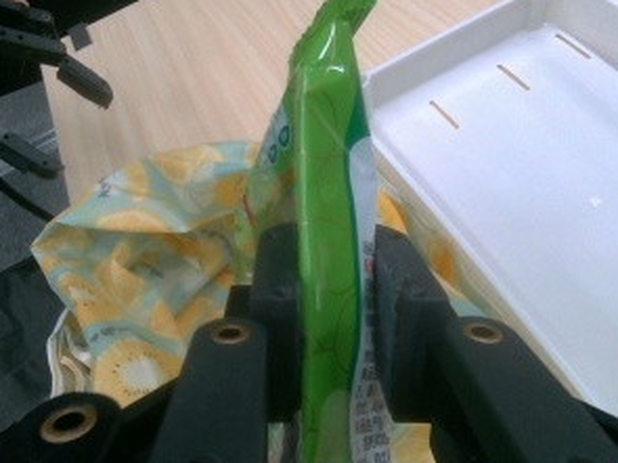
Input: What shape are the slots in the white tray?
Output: The slots are narrow and elongated, like short straight lines.
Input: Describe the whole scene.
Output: A black two-fingered gripper holds a shiny green packet above a light wood-look table. Beneath it is a pale blue fabric bag with a yellow fruit print, and a white tray sits to the right. Some black equipment is visible at the upper left.
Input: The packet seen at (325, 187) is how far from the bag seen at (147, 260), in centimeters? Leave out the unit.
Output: 23.2
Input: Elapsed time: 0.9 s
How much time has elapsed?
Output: 0.9 seconds
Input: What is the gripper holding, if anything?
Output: The gripper is holding a shiny green packet between its two black fingers.
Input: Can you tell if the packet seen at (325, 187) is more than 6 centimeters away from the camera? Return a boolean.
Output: true
